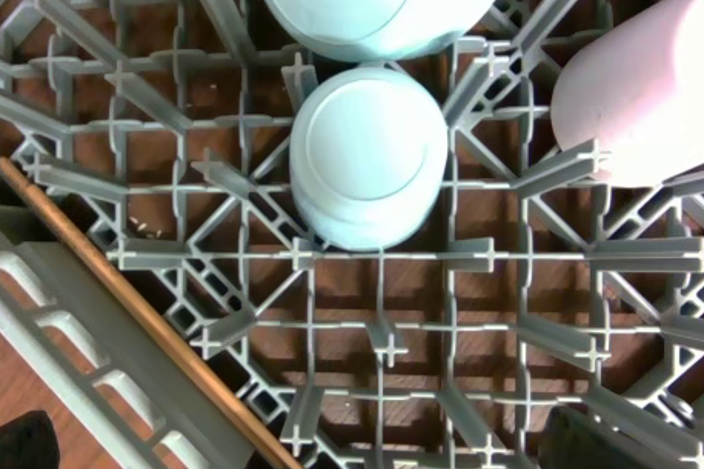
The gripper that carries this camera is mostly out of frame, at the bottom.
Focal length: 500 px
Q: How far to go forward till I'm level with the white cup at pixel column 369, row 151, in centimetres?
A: about 10.8cm
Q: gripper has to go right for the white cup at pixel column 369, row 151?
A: yep
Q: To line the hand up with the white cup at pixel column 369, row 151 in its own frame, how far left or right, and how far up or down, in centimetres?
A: right by 2.9cm, up by 3.6cm
